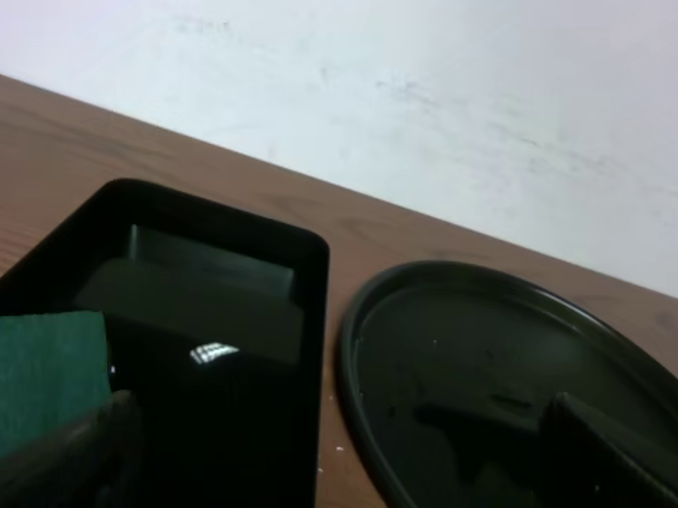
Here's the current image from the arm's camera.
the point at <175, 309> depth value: 33.4 cm
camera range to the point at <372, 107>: 55.9 cm
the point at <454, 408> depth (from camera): 34.0 cm
